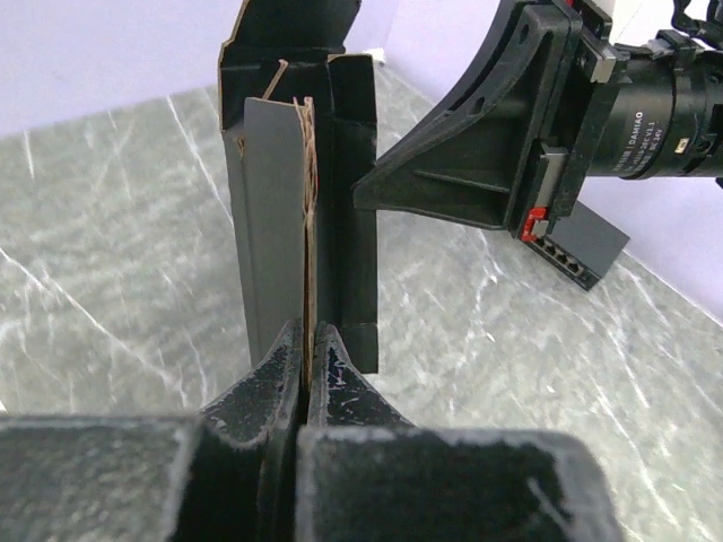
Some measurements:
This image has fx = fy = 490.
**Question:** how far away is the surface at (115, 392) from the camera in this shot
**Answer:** about 12.7 inches

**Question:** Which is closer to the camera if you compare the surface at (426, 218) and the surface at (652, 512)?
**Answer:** the surface at (652, 512)

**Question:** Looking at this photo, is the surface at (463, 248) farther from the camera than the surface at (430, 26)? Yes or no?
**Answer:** no

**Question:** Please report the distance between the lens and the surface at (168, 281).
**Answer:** about 15.3 inches

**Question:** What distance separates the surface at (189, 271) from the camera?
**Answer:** about 15.8 inches

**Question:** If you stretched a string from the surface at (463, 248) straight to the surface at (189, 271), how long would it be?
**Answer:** about 11.0 inches

